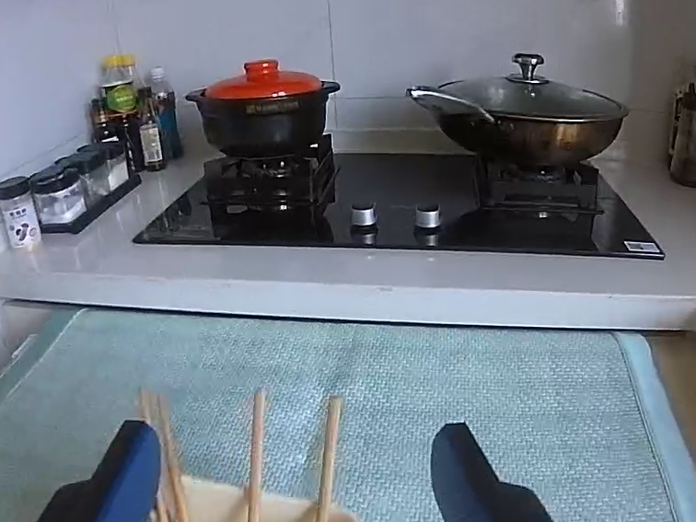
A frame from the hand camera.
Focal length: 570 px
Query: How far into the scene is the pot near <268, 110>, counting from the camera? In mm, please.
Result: 836 mm.
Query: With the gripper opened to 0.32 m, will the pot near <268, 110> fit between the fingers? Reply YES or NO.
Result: YES.
